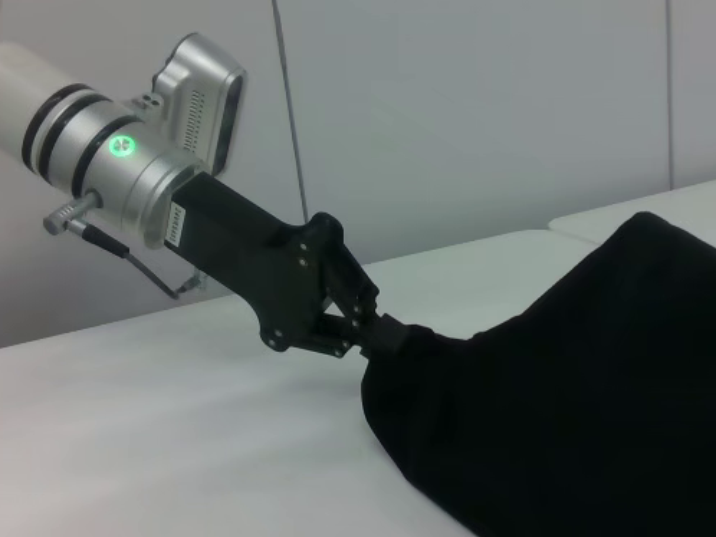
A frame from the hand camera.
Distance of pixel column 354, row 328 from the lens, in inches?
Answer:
About 19.2 in
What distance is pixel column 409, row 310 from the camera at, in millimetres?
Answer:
About 660 mm
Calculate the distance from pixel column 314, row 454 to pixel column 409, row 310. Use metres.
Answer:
About 0.217 m
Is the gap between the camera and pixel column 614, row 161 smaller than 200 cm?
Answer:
Yes
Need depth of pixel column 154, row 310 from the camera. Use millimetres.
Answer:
About 807 mm
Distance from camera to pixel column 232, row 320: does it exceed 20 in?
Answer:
Yes
